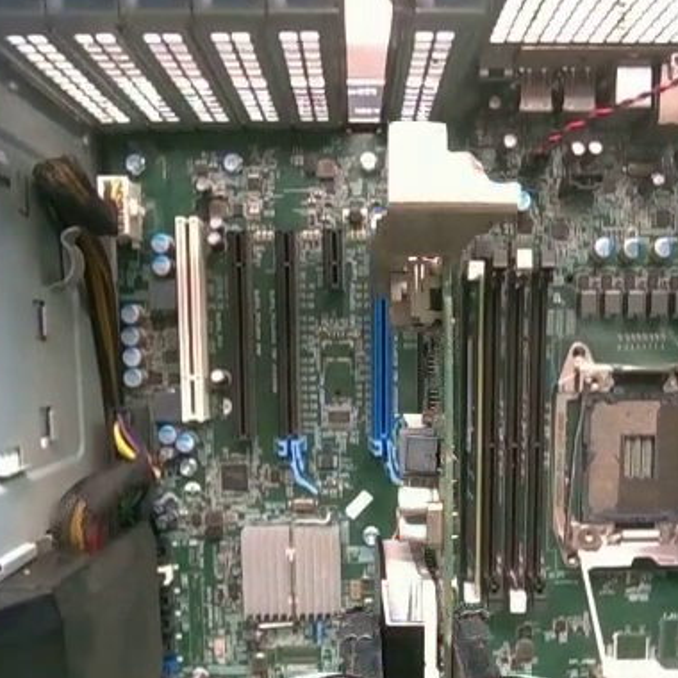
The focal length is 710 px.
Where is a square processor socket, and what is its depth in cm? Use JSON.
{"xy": [637, 443], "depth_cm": 31.8}
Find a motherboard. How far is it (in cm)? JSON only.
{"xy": [578, 393], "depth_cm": 31.5}
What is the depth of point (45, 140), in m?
0.26
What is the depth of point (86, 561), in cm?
23.6
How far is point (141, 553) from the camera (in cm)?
28.1
